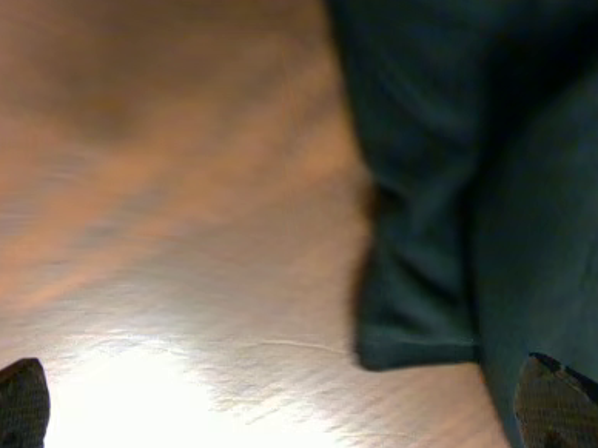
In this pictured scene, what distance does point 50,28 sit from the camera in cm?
15.7

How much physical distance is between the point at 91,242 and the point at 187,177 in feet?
0.132

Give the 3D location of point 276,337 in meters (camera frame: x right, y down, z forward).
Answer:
(-0.009, 0.043, 0.190)

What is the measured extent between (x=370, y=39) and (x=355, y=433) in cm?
15.2

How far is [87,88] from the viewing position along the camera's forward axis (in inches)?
6.40

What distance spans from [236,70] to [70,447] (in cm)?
15.0

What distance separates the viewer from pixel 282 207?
7.18 inches

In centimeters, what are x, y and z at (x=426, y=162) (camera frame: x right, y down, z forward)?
(4.7, -2.3, 18.8)

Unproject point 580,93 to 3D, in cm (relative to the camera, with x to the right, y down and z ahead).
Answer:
(10.9, -5.1, 19.6)

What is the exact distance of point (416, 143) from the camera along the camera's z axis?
0.187m

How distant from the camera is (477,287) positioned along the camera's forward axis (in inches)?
7.85

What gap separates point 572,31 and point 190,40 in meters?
0.144

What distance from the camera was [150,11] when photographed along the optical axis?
162 mm

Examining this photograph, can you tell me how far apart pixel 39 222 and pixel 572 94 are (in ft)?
0.664

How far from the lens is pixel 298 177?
0.596 ft

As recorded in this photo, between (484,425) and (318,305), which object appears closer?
(318,305)

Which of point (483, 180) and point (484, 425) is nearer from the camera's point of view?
point (483, 180)

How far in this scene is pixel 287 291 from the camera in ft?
0.617

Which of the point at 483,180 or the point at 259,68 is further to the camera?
the point at 483,180

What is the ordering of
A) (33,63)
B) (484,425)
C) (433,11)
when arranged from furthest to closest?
(484,425) → (433,11) → (33,63)

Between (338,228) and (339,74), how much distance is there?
0.183 feet

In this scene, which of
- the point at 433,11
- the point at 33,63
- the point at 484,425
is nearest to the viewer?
the point at 33,63

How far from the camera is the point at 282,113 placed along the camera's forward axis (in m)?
0.177
